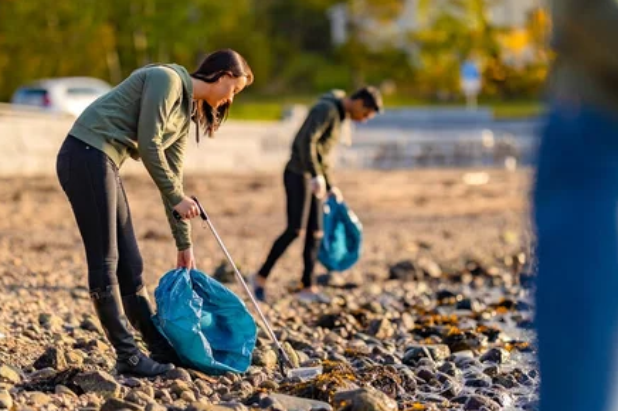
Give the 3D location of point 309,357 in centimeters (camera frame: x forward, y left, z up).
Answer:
(1528, 0, -81)

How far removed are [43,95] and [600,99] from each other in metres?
57.8

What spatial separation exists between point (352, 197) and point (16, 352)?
28993mm

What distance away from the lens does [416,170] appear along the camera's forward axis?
2214 inches

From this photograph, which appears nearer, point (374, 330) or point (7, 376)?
point (7, 376)

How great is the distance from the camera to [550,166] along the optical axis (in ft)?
17.3

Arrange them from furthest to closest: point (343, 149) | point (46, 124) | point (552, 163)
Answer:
point (343, 149) → point (46, 124) → point (552, 163)

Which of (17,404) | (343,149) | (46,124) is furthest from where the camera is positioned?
(343,149)

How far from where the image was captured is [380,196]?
146ft

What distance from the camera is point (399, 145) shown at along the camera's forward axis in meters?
58.8

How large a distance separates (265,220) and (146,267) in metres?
11.7

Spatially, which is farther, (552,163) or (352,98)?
(352,98)

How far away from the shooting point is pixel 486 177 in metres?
52.8

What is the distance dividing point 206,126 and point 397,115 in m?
62.1

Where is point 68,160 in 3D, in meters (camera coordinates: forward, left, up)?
(12.07, 1.01, 0.19)

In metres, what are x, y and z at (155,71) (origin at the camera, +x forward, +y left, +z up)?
(12.10, 0.65, 0.57)

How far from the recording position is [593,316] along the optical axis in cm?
513

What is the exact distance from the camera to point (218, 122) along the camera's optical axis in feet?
42.3

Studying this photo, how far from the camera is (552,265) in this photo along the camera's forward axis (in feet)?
17.1

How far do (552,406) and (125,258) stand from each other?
293 inches

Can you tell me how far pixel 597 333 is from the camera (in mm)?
5130

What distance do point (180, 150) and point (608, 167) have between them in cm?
757
